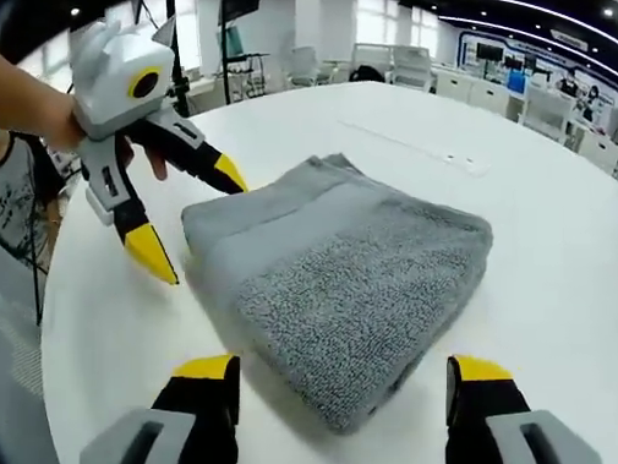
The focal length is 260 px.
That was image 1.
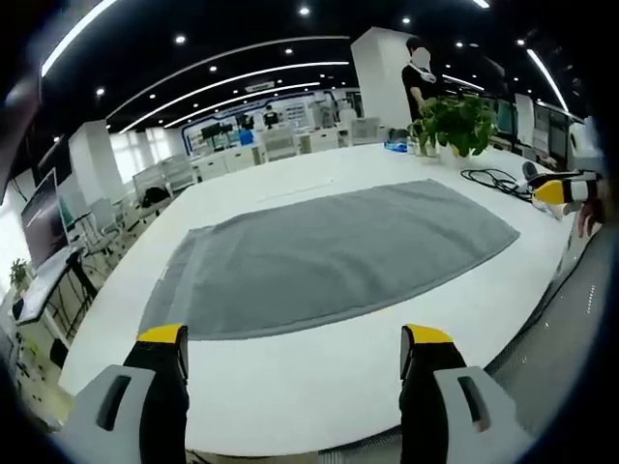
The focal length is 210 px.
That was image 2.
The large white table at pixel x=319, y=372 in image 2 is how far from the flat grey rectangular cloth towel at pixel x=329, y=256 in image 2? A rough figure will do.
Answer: About 18 cm
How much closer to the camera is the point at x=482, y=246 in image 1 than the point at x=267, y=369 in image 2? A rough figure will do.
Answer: 3 cm
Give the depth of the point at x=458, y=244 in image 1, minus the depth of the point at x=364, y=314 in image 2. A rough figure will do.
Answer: -6 cm
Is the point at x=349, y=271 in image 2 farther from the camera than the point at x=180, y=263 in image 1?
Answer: Yes
